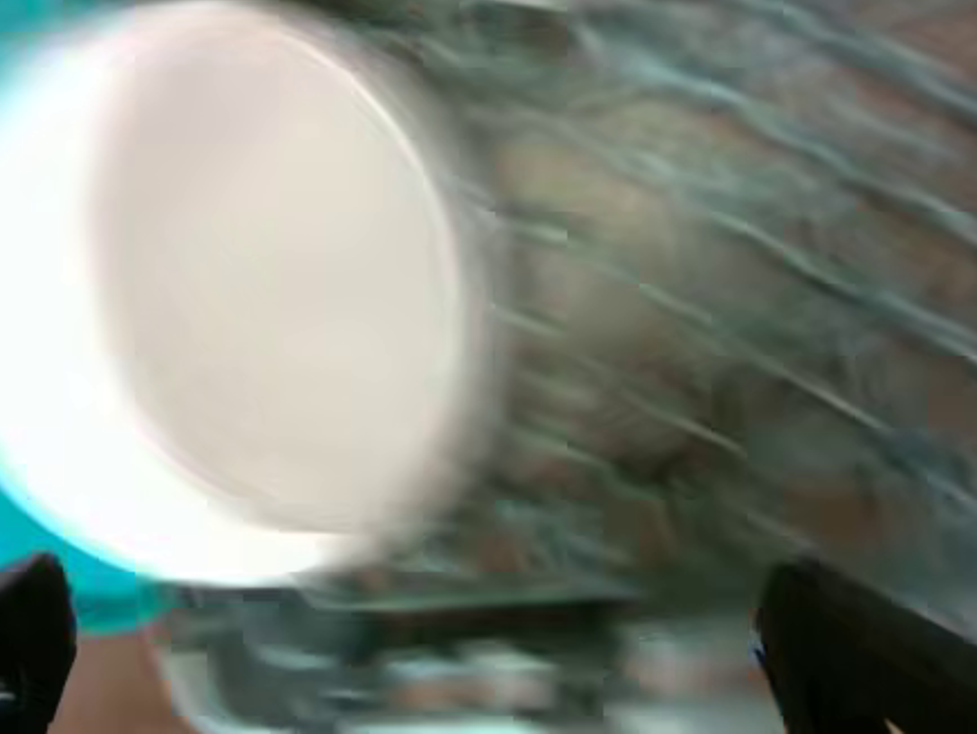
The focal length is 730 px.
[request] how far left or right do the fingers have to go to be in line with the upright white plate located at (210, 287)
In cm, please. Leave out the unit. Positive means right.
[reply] -5.6
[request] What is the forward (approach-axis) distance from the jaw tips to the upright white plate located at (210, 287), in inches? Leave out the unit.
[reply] 4.4
